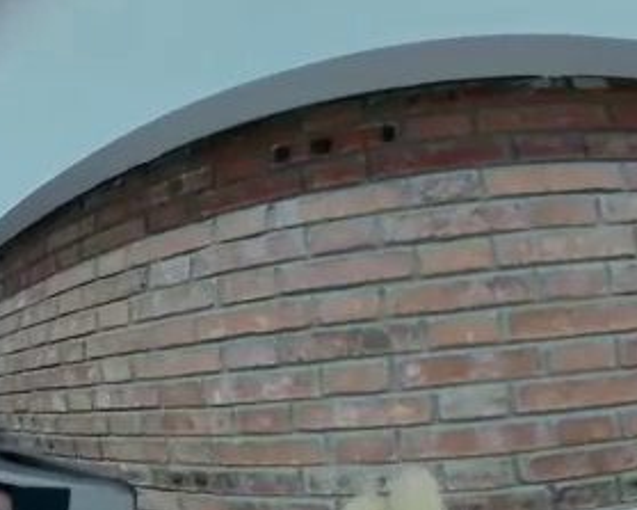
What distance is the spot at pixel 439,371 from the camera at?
Roughly 47.7 centimetres
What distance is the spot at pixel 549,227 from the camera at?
Roughly 46.4 centimetres
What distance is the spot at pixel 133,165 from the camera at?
Roughly 74.1 centimetres
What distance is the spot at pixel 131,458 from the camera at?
Roughly 67.5 centimetres
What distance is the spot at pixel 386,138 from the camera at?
Roughly 59.3 centimetres
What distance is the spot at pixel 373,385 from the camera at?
Roughly 51.0 centimetres
